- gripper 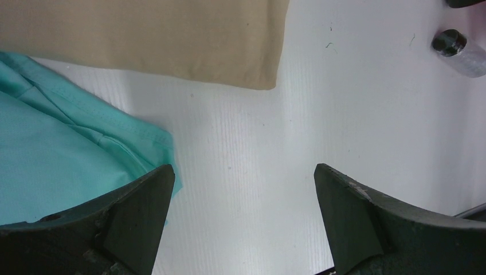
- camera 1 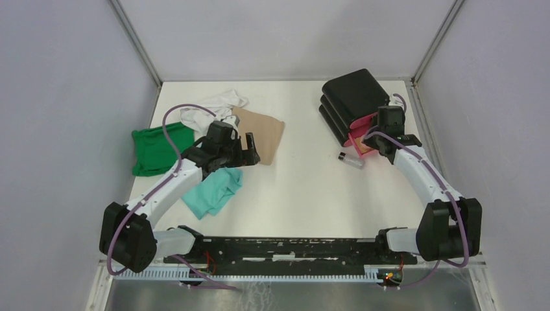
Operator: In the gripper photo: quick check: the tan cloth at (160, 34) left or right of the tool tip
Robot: It's left for the tan cloth at (160, 34).
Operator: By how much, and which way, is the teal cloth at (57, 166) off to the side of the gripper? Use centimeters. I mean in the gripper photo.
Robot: Maybe 14.7 cm left.
